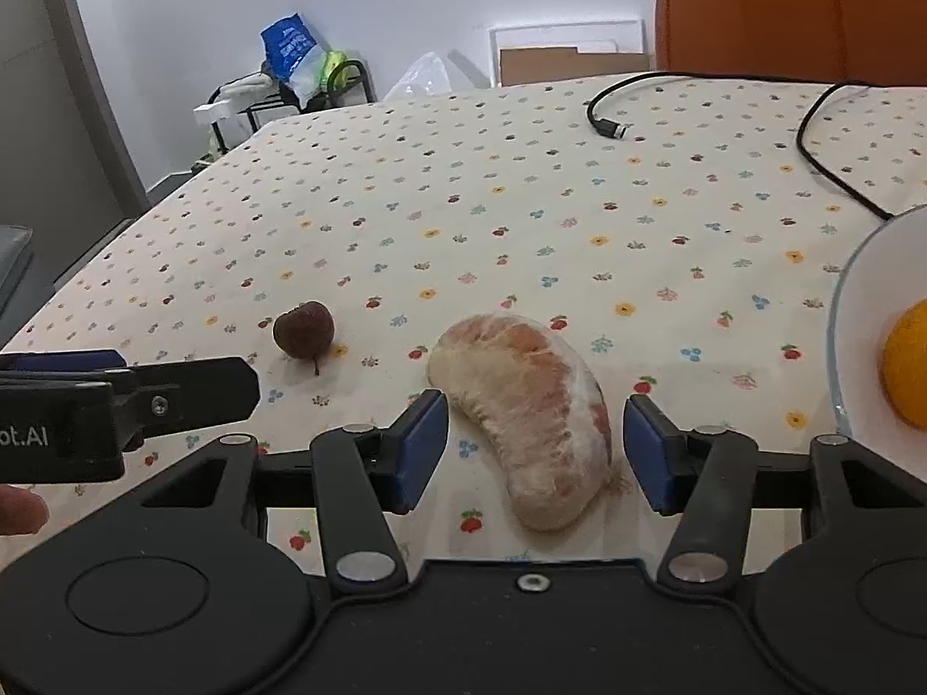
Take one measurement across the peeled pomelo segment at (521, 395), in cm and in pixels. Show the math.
Physical span ≈ 6.1 cm
Edges: (471, 316), (590, 504)
Span in the image = √((590 − 471)² + (504 − 316)²) = 222 px
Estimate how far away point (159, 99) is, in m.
2.073
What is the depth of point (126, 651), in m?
0.034
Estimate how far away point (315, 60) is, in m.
1.669
